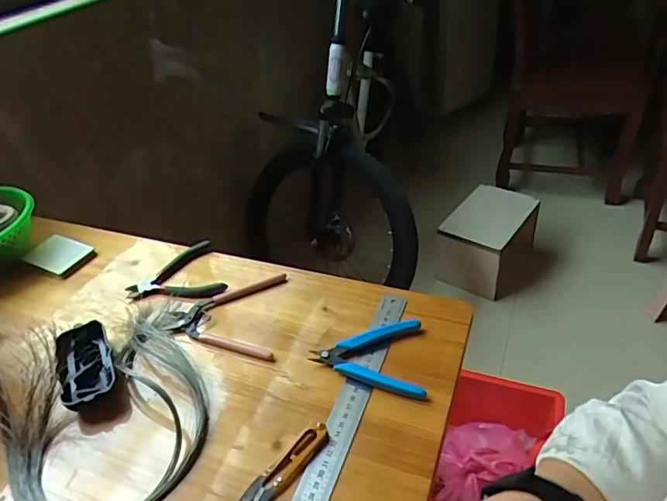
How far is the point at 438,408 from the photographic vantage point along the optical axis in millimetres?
476

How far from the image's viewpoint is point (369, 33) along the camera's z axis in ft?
5.019

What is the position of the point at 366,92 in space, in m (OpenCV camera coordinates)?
(0.118, -0.557, 1.790)

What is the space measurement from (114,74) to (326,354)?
2.849 ft

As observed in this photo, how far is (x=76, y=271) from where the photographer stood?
0.696m

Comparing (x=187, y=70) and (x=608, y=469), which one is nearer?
(x=608, y=469)

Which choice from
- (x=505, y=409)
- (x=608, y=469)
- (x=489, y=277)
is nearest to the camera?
(x=608, y=469)

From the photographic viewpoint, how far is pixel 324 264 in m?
1.441

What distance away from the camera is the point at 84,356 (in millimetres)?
532

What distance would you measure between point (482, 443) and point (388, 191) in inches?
24.57

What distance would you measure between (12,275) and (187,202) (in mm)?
777

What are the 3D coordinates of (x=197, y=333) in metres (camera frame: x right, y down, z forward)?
(-0.155, 0.094, 0.577)

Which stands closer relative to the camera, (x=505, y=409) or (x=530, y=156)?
(x=505, y=409)

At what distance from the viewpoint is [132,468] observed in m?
0.457

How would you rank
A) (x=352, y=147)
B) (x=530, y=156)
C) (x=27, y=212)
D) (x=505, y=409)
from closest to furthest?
(x=27, y=212) < (x=505, y=409) < (x=352, y=147) < (x=530, y=156)

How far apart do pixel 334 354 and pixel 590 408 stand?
0.241 m

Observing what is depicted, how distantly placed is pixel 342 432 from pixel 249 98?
1.219m

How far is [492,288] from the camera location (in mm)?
1538

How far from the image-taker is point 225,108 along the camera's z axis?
149.8 cm

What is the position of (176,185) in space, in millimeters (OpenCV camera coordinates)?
(-433, -178, 1395)

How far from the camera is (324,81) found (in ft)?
4.426

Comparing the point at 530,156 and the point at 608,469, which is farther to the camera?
the point at 530,156

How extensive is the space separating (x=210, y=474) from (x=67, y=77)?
83.6cm
